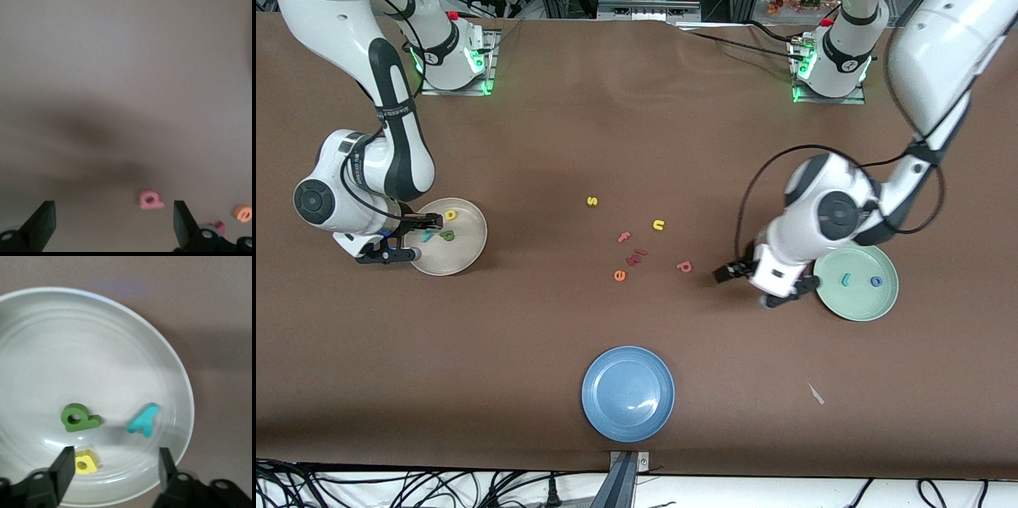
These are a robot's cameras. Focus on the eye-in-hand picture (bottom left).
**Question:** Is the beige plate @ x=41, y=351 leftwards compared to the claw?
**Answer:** yes

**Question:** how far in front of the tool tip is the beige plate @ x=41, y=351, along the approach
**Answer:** 0.8 cm.

